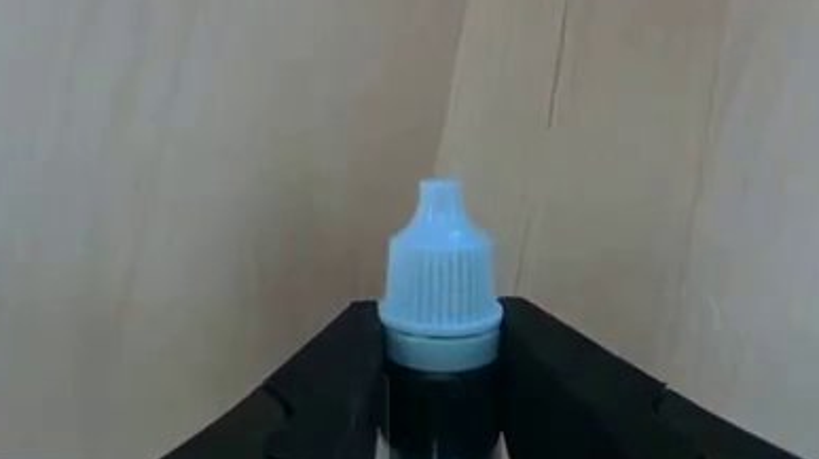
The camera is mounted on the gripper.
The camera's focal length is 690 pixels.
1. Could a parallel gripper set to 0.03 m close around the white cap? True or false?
True.
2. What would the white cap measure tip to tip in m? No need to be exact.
Approx. 0.02 m.
